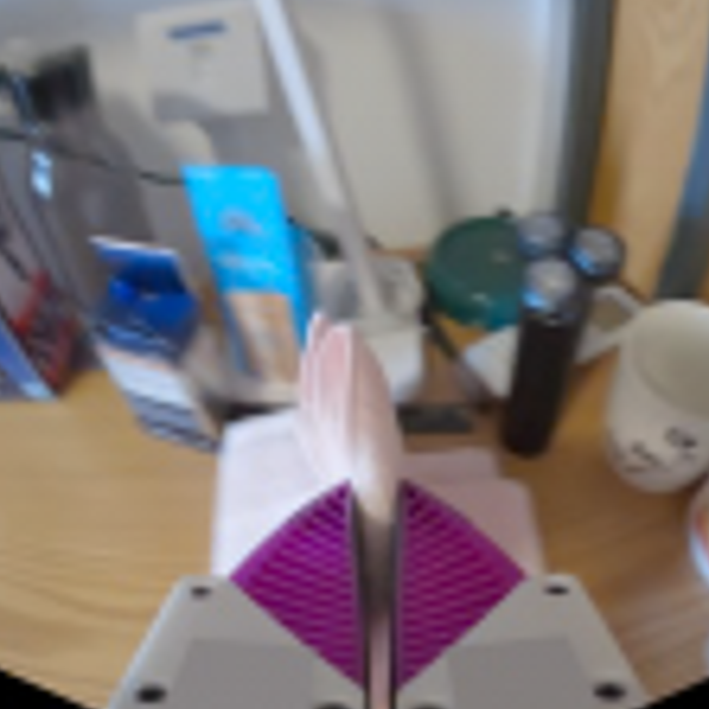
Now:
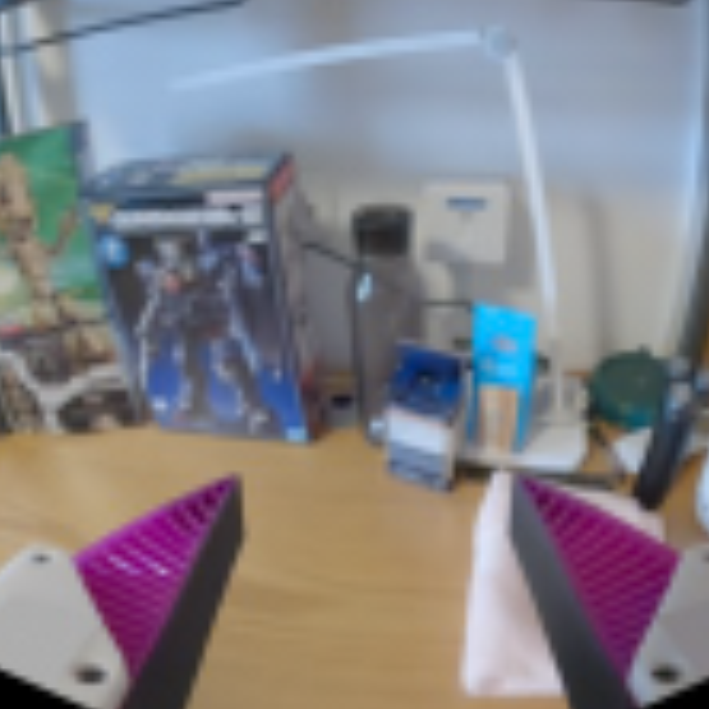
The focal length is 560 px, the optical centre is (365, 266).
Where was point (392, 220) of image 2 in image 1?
[63, 66]
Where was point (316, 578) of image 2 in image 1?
[62, 596]
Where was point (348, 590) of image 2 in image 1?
[100, 615]
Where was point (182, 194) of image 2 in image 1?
out of view
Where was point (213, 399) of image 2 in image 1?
out of view
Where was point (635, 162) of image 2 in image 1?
out of view
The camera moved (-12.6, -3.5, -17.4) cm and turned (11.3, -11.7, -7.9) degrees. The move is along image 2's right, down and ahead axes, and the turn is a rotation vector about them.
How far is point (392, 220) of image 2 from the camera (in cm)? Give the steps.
In image 1: (63, 66)
Lens distortion: too large to triangulate
Estimated depth ≈ 48.8 cm
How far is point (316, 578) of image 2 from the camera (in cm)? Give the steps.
In image 1: (62, 596)
Lens distortion: too large to triangulate
Estimated depth ≈ 43.5 cm
